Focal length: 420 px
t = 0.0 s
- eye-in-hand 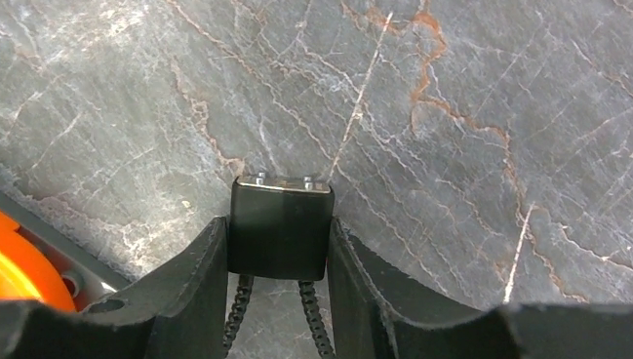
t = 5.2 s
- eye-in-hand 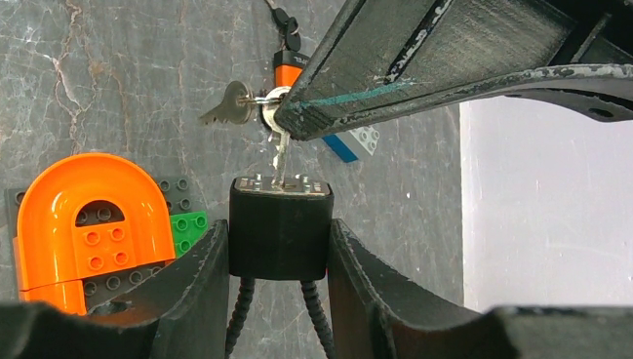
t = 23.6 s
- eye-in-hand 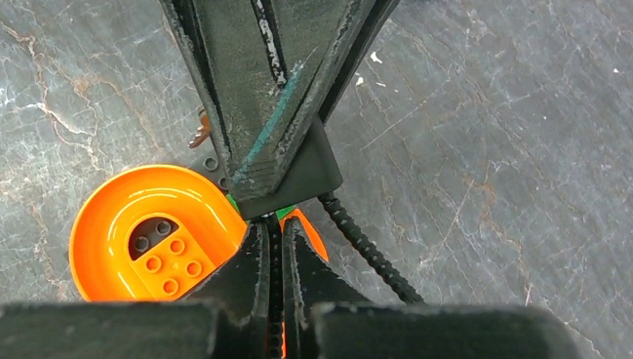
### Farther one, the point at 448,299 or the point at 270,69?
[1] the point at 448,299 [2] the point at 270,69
[1] the point at 448,299

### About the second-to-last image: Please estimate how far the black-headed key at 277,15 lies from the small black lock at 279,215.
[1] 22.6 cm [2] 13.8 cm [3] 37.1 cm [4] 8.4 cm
[3] 37.1 cm

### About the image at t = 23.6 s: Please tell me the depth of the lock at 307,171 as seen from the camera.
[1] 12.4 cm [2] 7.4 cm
[1] 12.4 cm

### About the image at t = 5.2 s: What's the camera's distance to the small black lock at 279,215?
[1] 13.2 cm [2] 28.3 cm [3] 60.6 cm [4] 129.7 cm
[1] 13.2 cm

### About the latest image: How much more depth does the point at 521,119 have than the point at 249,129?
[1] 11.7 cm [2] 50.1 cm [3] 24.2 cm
[3] 24.2 cm

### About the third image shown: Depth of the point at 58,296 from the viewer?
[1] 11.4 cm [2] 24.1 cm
[2] 24.1 cm

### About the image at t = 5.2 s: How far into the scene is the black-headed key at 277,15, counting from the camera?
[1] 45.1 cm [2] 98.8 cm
[1] 45.1 cm

